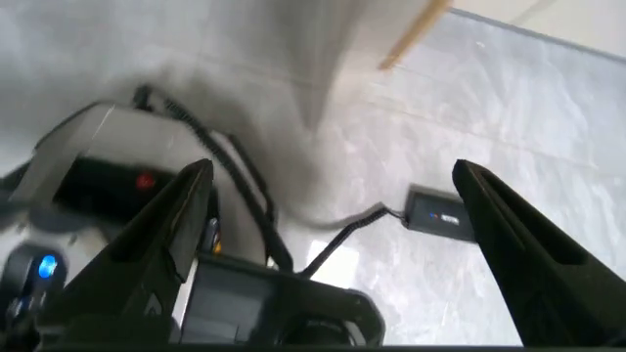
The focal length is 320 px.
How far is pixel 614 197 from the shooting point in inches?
33.14

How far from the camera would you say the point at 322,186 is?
0.833 metres

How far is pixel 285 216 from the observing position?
32.98 inches

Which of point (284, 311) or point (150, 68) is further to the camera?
point (150, 68)

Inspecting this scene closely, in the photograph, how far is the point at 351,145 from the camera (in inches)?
32.60

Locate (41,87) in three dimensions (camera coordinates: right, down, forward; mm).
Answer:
(-692, -228, 815)

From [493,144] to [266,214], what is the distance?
2.050 ft

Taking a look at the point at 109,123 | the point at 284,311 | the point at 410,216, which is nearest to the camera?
the point at 284,311

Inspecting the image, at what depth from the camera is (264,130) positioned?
2.697ft

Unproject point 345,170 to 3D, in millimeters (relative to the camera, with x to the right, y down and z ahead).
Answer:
(91, -14, 831)

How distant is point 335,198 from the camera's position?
2.739ft

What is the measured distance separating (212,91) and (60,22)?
16.62 inches

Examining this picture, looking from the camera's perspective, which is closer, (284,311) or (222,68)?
(284,311)

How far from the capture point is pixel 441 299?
849mm

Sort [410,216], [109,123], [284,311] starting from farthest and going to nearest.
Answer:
[410,216], [109,123], [284,311]

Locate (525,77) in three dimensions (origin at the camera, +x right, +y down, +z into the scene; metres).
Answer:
(0.556, -0.254, 0.817)

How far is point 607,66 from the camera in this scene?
32.53 inches

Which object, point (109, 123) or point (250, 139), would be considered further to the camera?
point (250, 139)

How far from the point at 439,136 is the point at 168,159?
2.127 ft

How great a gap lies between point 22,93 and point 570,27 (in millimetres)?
1323

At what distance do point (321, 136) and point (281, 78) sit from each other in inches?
7.04

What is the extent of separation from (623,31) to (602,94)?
0.217 m

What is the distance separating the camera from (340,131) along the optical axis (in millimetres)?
825
